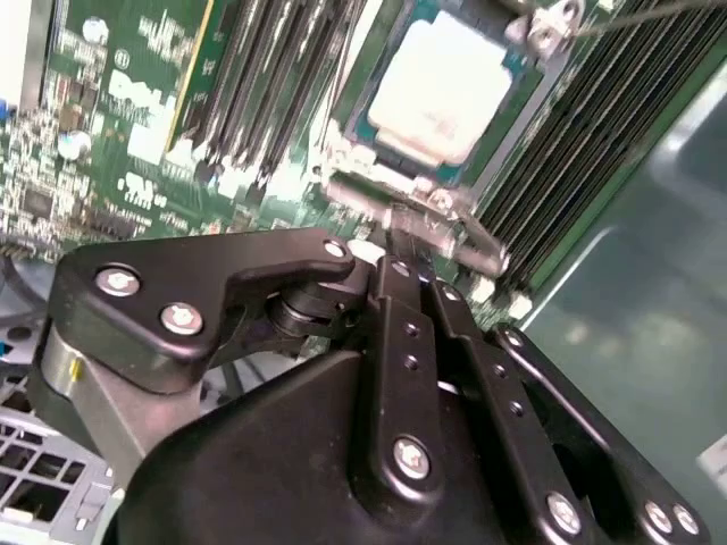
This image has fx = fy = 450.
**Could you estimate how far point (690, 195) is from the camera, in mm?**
It's about 162 mm away.

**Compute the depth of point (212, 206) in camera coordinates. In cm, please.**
It's about 19.4 cm away.

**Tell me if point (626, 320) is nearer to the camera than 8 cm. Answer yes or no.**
no

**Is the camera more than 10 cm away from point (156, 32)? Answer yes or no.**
yes

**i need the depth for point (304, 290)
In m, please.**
Looks like 0.109 m.

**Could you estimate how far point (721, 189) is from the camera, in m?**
I'd estimate 0.152 m.

